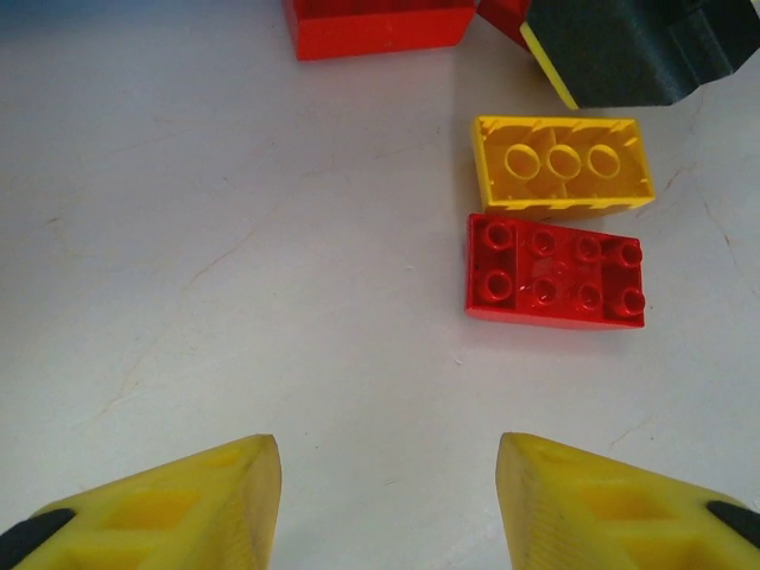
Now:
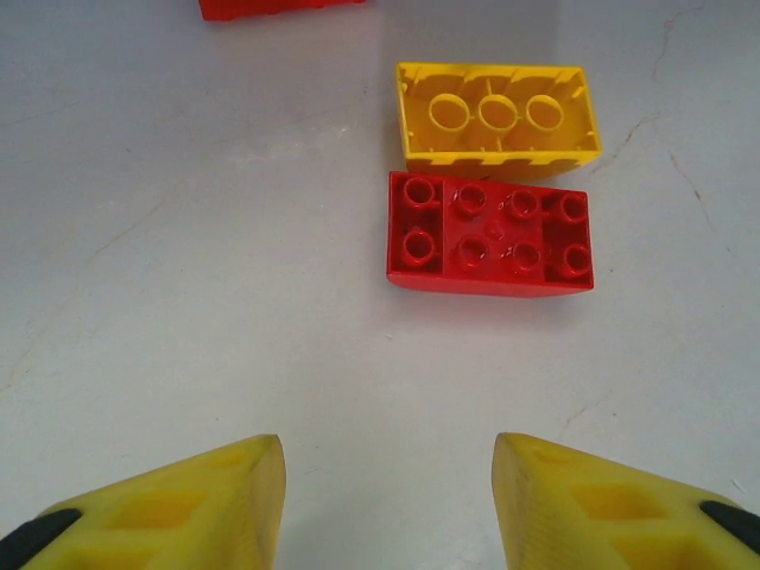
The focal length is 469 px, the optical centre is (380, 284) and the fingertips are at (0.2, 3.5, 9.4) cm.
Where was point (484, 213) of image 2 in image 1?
[553, 256]
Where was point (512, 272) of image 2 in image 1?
[576, 310]
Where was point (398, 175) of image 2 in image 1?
[477, 218]
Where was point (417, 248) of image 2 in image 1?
[496, 287]
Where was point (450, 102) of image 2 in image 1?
[523, 152]
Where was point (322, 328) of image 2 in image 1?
[401, 353]
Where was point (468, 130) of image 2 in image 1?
[538, 177]
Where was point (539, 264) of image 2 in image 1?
[600, 303]
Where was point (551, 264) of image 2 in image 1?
[608, 303]
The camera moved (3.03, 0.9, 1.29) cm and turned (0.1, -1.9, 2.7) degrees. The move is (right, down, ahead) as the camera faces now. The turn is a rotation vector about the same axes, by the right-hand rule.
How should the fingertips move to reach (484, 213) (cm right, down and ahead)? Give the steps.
Same point in image 1: (553, 256)
Lens distortion: small
Corrected for the turn = (553, 256) rotated by (-0.1, 1.9, -2.7) degrees = (569, 248)
Disparity in x = 569 - 484 = 85 px
Pixels from centre = 569 - 380 = 189 px
Depth = (focal length · move right - pixels from centre · move ahead) / disparity = (469 · 3.03 - 189 · 1.29) / 85 = (1421.07 - 243.81) / 85 = 1177.26 / 85 = 13.9 cm
Right of the camera = (x - centre x) · depth / focal length = (484 - 380) · 13.9 / 469 = 3.1 cm
Down from the camera = (y - centre y) · depth / focal length = (213 - 284) · 13.9 / 469 = -2.1 cm
From the fingertips = (right, down, depth) - fingertips = (3.1, -2.1, 13.9) - (0.2, 3.5, 9.4) = (2.9, -5.6, 4.5) cm
Would the fingertips close on that exact spot? no
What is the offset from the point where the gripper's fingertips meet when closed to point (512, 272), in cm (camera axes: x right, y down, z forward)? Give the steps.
Same point in image 1: (576, 310)
Lens distortion: small
Corrected for the turn = (576, 310) rotated by (-0.1, 1.9, -2.7) degrees = (596, 301)
Disparity in x = 596 - 512 = 84 px
Pixels from centre = 596 - 380 = 216 px
Depth = (focal length · move right - pixels from centre · move ahead) / disparity = (469 · 3.03 - 216 · 1.29) / 84 = (1421.07 - 278.64) / 84 = 1142.43 / 84 = 13.6 cm
Right of the camera = (x - centre x) · depth / focal length = (512 - 380) · 13.6 / 469 = 3.8 cm
Down from the camera = (y - centre y) · depth / focal length = (272 - 284) · 13.6 / 469 = -0.3 cm
From the fingertips = (right, down, depth) - fingertips = (3.8, -0.3, 13.6) - (0.2, 3.5, 9.4) = (3.6, -3.8, 4.2) cm
Would the fingertips close on that exact spot? no
